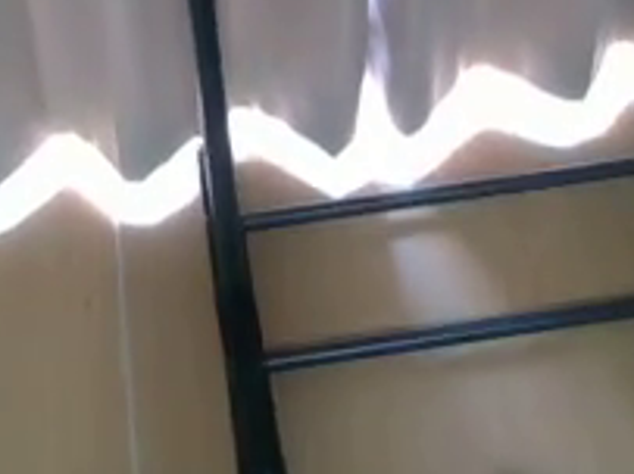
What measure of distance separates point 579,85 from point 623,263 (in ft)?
0.653

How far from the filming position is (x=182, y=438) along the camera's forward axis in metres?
0.934

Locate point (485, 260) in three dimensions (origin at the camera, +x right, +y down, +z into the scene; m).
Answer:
(0.163, 0.020, 1.032)

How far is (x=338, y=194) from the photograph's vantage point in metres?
1.085

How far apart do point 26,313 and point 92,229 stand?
0.112 metres

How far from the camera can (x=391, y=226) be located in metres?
1.058

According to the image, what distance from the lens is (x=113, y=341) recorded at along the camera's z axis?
99.0 centimetres

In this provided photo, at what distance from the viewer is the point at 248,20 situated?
3.290ft

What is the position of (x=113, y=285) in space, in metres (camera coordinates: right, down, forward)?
(-0.203, 0.046, 1.023)

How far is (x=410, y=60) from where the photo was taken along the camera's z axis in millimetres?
1019

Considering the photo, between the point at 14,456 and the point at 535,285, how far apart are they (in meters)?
0.509

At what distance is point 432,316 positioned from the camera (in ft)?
3.274

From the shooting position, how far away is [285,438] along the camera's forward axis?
93.1 centimetres

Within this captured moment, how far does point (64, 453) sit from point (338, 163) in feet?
1.329

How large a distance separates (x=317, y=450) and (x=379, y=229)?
0.244m

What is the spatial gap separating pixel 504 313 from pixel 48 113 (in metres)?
0.504

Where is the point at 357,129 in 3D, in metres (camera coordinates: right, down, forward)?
(0.041, -0.117, 1.093)

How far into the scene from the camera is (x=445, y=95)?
1.098 meters
